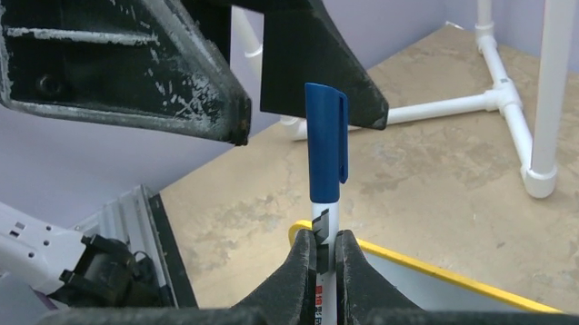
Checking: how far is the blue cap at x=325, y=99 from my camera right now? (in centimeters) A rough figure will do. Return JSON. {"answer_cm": 13}
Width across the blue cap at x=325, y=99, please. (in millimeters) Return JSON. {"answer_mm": 14}
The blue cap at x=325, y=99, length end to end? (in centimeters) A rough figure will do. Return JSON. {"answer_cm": 4}
